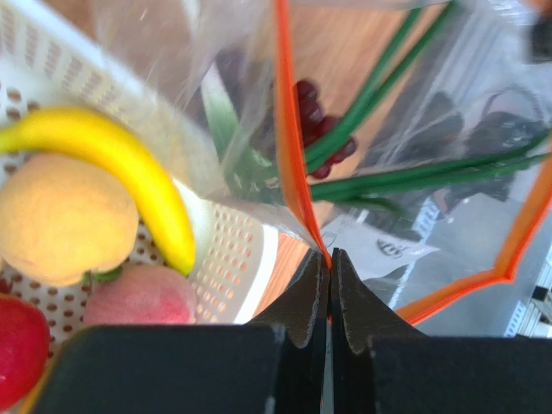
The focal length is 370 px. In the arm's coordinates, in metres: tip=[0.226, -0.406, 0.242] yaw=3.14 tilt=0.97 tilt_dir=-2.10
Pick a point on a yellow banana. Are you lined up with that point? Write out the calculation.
Yellow banana: pixel (72, 131)
Where the gripper would land if lowered vertically: (189, 216)
Offset right in the image ≈ -0.078 m
Offset up in the image ≈ 0.061 m
Image right, in the arm's axes = (cos(yaw), sin(yaw)) = (cos(3.14), sin(3.14)) = (-1.000, 0.002)
Image up, in the arm's axes = (-sin(yaw), cos(yaw)) = (-0.002, -1.000)
Move = offset right * image right + offset up * image up = -0.078 * (-1.000, 0.002) + 0.061 * (-0.002, -1.000) = (0.078, -0.061) m
Target = tip + move = (0.226, -0.406) + (0.078, -0.061) = (0.304, -0.467) m
Distance to move = sqrt(0.078^2 + (-0.061)^2) = 0.099 m
Lined up (within 0.02 m)? 0.099 >= 0.02, so no
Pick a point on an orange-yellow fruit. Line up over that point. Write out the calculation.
Orange-yellow fruit: pixel (62, 214)
Where the gripper would land if lowered vertically: (189, 216)
Offset right in the image ≈ -0.086 m
Offset up in the image ≈ 0.009 m
Image right, in the arm's axes = (cos(yaw), sin(yaw)) = (cos(3.14), sin(3.14)) = (-1.000, 0.002)
Image up, in the arm's axes = (-sin(yaw), cos(yaw)) = (-0.002, -1.000)
Move = offset right * image right + offset up * image up = -0.086 * (-1.000, 0.002) + 0.009 * (-0.002, -1.000) = (0.086, -0.009) m
Target = tip + move = (0.226, -0.406) + (0.086, -0.009) = (0.312, -0.415) m
Distance to move = sqrt(0.086^2 + (-0.009)^2) = 0.086 m
Lined up to begin with (within 0.02 m)? 0.086 >= 0.02, so no
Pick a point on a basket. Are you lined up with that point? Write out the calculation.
Basket: pixel (49, 69)
Where the gripper would land if lowered vertically: (189, 216)
Offset right in the image ≈ -0.089 m
Offset up in the image ≈ 0.098 m
Image right, in the arm's axes = (cos(yaw), sin(yaw)) = (cos(3.14), sin(3.14)) = (-1.000, 0.002)
Image up, in the arm's axes = (-sin(yaw), cos(yaw)) = (-0.002, -1.000)
Move = offset right * image right + offset up * image up = -0.089 * (-1.000, 0.002) + 0.098 * (-0.002, -1.000) = (0.089, -0.098) m
Target = tip + move = (0.226, -0.406) + (0.089, -0.098) = (0.315, -0.504) m
Distance to move = sqrt(0.089^2 + (-0.098)^2) = 0.132 m
Lined up (within 0.02 m)? 0.132 >= 0.02, so no
